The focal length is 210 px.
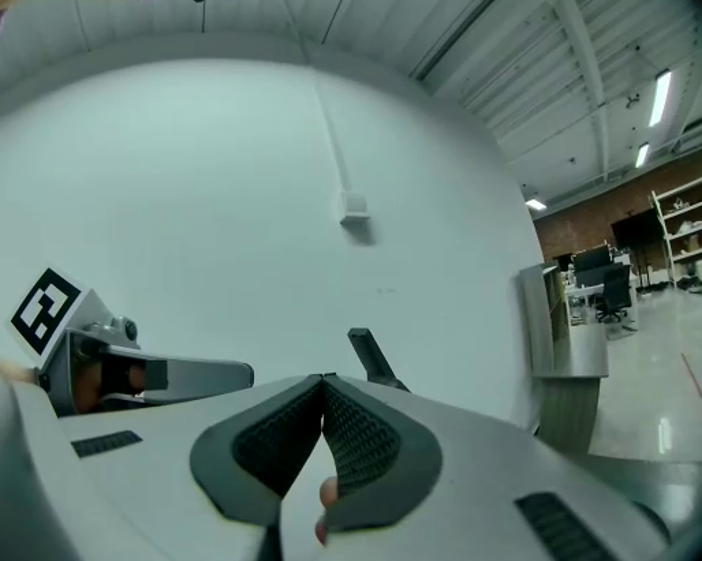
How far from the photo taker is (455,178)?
95.6cm

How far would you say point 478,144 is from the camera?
1.262 meters

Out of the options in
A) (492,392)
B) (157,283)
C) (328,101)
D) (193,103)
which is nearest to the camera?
(157,283)

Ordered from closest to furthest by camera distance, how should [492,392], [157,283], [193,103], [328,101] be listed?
[157,283] < [193,103] < [328,101] < [492,392]

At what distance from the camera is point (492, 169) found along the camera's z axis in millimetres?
1251

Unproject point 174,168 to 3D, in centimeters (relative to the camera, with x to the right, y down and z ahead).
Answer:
(-48.1, -30.7, 39.8)

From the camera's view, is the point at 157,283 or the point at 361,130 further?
the point at 361,130

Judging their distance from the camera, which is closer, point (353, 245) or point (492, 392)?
point (353, 245)

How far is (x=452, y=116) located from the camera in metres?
1.183

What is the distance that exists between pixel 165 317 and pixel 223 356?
16.2 centimetres

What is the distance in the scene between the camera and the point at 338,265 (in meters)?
0.570

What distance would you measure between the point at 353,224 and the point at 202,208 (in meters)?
0.428

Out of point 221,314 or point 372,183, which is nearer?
point 221,314

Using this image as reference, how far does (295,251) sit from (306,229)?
0.073 m

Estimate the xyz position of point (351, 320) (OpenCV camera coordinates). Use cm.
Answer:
(0.3, 10.9, 56.2)

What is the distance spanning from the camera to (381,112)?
0.812 meters

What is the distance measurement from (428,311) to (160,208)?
860mm

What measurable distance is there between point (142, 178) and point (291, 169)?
43.7 centimetres

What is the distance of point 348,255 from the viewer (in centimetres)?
59.1

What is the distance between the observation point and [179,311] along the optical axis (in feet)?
1.224

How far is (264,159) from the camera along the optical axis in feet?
1.711

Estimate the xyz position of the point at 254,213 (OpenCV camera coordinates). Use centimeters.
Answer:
(-25.1, -17.6, 48.7)

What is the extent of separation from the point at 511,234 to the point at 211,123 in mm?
1653
